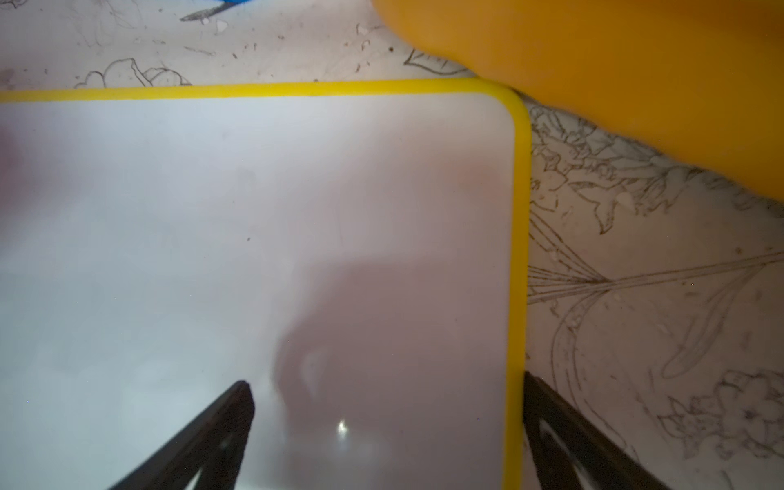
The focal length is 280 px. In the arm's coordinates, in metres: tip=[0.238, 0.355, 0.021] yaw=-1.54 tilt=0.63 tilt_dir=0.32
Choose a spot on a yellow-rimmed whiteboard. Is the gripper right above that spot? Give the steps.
Yellow-rimmed whiteboard: pixel (284, 237)
Where the gripper would land: (392, 386)
Error right in the picture ≈ -0.046 m
Error up in the picture ≈ 0.054 m
Picture right, in the arm's axes = (cos(yaw), sin(yaw)) = (cos(-1.54), sin(-1.54)) = (0.031, -1.000)
Picture up, in the arm's axes = (-sin(yaw), cos(yaw)) = (1.000, 0.031)
Move = error right × picture right + error up × picture up = -0.046 × (0.031, -1.000) + 0.054 × (1.000, 0.031) = (0.053, 0.048) m
New position = tip + move = (0.238, 0.355) + (0.053, 0.048) = (0.291, 0.403) m
Distance to move = √(0.053² + 0.048²) = 0.072 m
Lined up (within 0.02 m)? 0.072 ≥ 0.02, so no
